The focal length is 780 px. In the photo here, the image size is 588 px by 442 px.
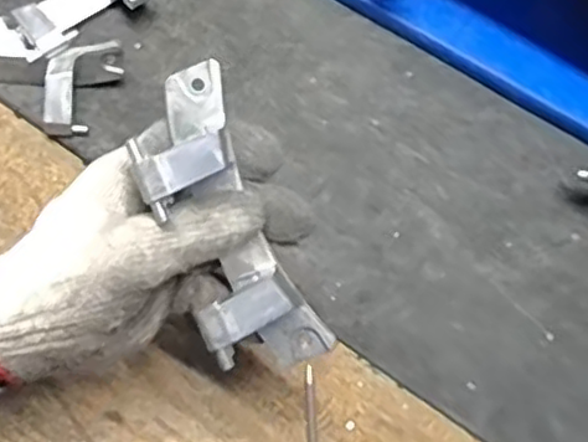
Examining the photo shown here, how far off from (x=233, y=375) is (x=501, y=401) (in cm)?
17.0

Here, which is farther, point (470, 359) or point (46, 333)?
point (470, 359)

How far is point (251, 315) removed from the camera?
0.354 m

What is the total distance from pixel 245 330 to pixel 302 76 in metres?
0.266

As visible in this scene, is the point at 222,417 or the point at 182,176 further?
the point at 222,417

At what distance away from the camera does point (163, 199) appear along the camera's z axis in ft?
1.114

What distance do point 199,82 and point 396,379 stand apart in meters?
0.243

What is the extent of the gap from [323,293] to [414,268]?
0.068 m

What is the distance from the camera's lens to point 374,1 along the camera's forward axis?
57.6 cm

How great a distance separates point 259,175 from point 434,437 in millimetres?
229

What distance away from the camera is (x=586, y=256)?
1.836 feet

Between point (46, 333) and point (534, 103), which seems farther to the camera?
point (534, 103)

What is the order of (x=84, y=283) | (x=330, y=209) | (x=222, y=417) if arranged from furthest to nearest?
(x=330, y=209) → (x=222, y=417) → (x=84, y=283)

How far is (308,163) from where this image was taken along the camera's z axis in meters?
0.550

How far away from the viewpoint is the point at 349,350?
51.3cm

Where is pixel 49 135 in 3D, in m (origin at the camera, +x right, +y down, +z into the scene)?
(-0.167, -0.058, 0.516)

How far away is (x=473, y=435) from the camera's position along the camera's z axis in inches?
19.94

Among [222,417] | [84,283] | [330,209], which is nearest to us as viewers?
[84,283]

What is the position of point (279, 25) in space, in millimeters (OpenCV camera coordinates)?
(-11, -145, 575)

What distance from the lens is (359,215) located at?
0.545m

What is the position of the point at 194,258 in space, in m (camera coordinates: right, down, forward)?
(-0.046, 0.017, 0.357)

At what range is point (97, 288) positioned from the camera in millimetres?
338

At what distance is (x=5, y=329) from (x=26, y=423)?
154 millimetres
